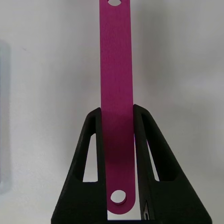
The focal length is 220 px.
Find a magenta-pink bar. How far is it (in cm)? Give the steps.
Location: (117, 101)
Edge pixels: (100, 107), (132, 106)
Span in the image = √((132 - 100)² + (107 - 106)²) = 32 px
True span ≈ 1.9 cm
Distance = focal length × true span / span in the image = 220 × 1.9 / 32 = 13.1 cm
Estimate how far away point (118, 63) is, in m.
0.127
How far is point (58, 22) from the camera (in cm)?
16.1
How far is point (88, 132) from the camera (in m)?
0.118
